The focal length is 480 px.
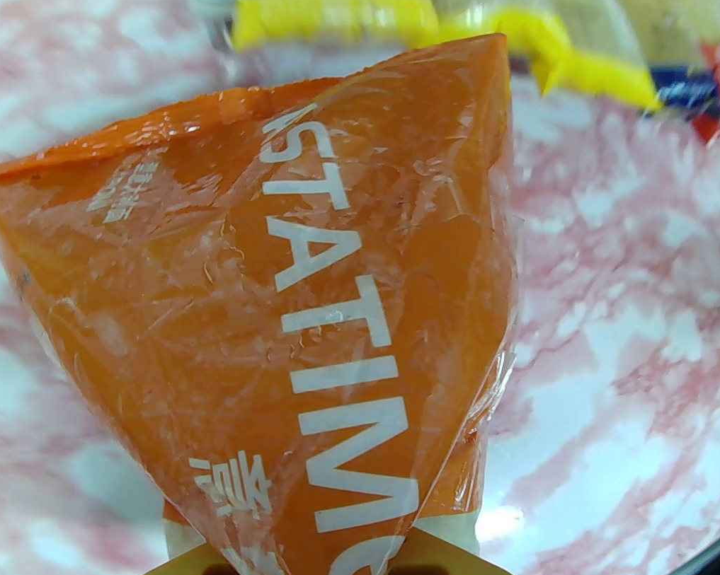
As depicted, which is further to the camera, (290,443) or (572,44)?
(572,44)

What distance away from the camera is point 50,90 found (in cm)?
22.9

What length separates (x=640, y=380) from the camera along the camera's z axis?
28.2 centimetres

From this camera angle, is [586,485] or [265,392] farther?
[586,485]

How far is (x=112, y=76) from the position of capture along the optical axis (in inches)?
9.40

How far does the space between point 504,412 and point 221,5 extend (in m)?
0.264

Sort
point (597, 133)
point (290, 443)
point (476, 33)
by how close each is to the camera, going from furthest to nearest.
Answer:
1. point (597, 133)
2. point (476, 33)
3. point (290, 443)

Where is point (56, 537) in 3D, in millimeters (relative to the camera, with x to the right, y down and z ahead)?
(-164, 139, 193)

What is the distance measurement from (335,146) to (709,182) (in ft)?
1.346

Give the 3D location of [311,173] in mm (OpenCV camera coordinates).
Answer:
(-9, -22, 92)

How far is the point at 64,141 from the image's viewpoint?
227 millimetres

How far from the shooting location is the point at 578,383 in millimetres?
270

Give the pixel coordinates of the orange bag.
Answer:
(250, 283)

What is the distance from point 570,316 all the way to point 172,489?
26.4 centimetres

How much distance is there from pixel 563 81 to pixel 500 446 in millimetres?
199

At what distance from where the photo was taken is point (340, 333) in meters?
0.074

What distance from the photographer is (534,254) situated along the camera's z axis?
0.276 metres

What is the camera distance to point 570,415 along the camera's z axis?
0.266 meters
